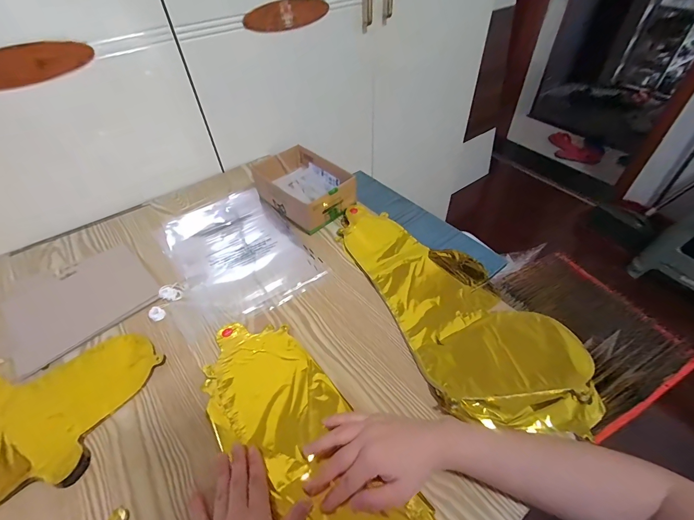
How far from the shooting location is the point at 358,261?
1.875 feet

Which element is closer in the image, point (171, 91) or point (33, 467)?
point (33, 467)

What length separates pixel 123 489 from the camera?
0.360 m

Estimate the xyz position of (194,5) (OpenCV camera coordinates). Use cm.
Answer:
(-27.0, -45.3, 59.3)

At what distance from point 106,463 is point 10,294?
36.9 centimetres

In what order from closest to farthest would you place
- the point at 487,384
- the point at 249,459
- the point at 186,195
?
the point at 249,459
the point at 487,384
the point at 186,195

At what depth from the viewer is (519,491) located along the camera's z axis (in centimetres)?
33.3

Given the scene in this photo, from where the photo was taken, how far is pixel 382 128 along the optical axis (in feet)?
3.939

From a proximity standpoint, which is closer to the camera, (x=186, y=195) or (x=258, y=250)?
(x=258, y=250)

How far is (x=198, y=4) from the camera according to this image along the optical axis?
1.940ft

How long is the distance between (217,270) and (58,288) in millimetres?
259

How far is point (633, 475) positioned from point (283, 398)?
14.38 inches

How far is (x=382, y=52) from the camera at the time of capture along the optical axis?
37.52 inches

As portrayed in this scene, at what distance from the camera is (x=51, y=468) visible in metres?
0.364

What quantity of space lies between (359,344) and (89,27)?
0.684 m

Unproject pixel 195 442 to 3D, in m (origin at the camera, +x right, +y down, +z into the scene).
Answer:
(-0.175, 0.211, 0.386)

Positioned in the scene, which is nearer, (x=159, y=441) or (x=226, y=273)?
(x=159, y=441)

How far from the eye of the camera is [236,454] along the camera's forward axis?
37.2 centimetres

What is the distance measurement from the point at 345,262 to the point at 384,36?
27.10 inches

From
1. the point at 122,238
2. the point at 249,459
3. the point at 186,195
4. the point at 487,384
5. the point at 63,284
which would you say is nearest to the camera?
the point at 249,459

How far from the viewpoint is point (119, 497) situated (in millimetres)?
354

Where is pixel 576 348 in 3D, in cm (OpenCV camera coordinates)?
(31.6, 12.1, 45.8)

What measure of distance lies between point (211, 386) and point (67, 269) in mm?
381
